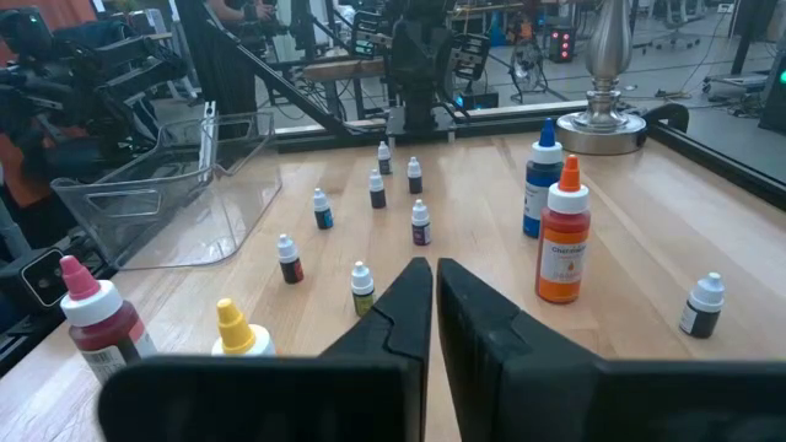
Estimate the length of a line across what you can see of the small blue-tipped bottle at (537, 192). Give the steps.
Actual span ~ 11.0 cm
Edge pixels: (527, 234), (553, 129)
Span in pixels = sqrt((553 - 527)**2 + (234 - 129)**2) = 108 px
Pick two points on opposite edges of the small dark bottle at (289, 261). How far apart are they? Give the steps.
Actual span ~ 4.8 cm
Edge pixels: (283, 234), (295, 282)
Span in pixels = sqrt((295 - 283)**2 + (282 - 234)**2) = 49 px
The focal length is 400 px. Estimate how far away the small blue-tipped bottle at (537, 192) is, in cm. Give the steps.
Distance from the camera = focal length * actual span / span in pixels = 400 * 11.0 / 108 = 40.7 cm
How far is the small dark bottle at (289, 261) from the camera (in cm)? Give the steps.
Distance from the camera = focal length * actual span / span in pixels = 400 * 4.8 / 49 = 39.2 cm
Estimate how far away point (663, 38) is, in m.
3.987
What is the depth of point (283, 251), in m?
0.371
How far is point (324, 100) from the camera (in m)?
2.082
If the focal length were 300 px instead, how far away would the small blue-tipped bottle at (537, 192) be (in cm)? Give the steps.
Distance from the camera = focal length * actual span / span in pixels = 300 * 11.0 / 108 = 30.6 cm
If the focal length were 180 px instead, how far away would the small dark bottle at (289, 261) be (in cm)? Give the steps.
Distance from the camera = focal length * actual span / span in pixels = 180 * 4.8 / 49 = 17.6 cm
